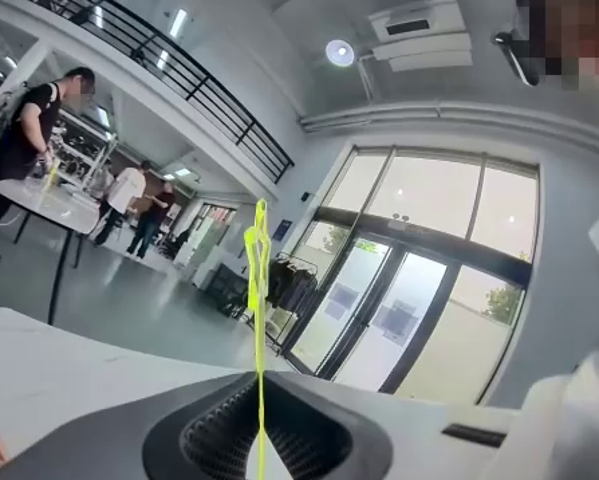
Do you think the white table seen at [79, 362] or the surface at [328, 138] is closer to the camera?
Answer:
The white table seen at [79, 362].
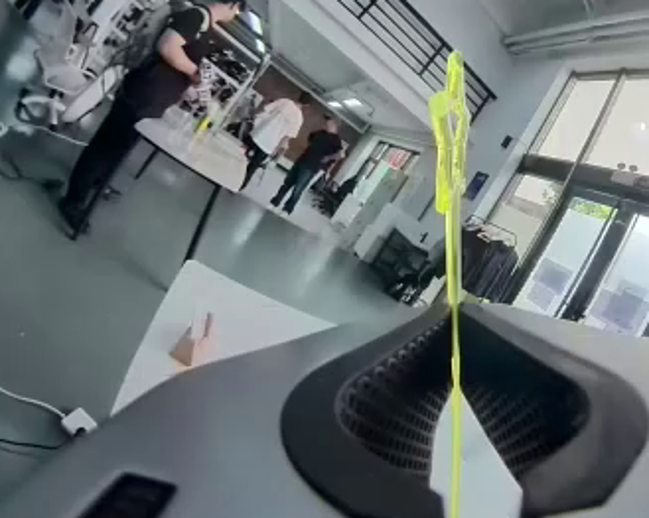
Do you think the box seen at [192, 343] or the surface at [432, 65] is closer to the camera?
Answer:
The box seen at [192, 343].
